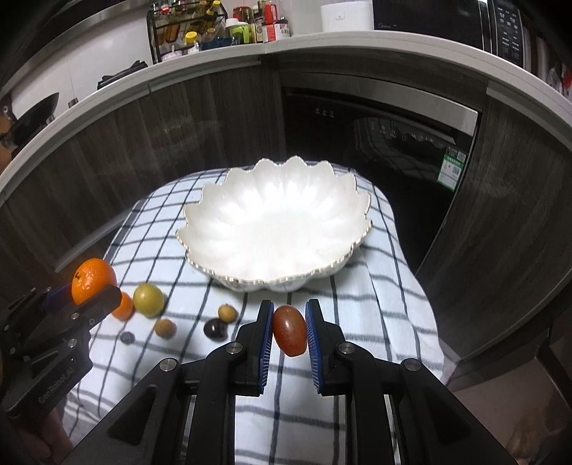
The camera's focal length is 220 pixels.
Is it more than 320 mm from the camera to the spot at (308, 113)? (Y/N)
Y
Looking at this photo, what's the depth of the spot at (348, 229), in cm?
32.0 cm
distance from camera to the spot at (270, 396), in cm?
19.3 cm
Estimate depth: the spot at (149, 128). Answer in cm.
46.9 cm
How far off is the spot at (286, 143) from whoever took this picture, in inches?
29.4 in
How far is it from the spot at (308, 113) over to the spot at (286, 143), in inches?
7.3 in
